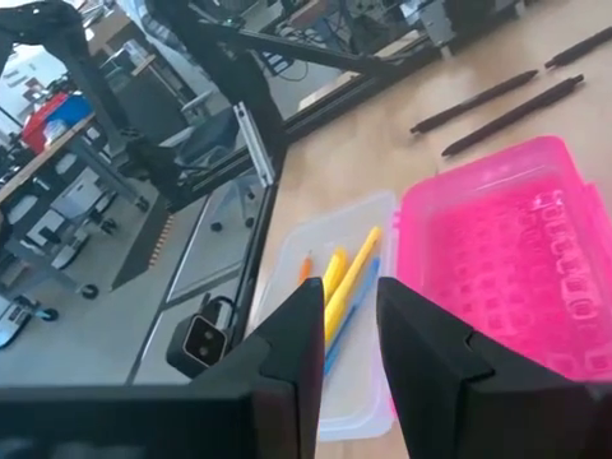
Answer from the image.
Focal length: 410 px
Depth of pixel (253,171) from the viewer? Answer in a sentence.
The z-distance from the camera to pixel (253,171) is 74.4 centimetres.
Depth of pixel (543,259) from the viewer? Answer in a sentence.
The z-distance from the camera to pixel (543,259) is 27.6 centimetres.
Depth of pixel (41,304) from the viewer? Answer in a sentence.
The z-distance from the camera to pixel (41,304) is 413.2 centimetres.
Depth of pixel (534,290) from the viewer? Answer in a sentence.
The z-distance from the camera to pixel (534,290) is 26.4 centimetres.
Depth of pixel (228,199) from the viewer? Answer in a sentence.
The z-distance from the camera to pixel (228,199) is 312.9 centimetres.
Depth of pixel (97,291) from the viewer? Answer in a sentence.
The z-distance from the camera to pixel (97,291) is 359.6 centimetres.
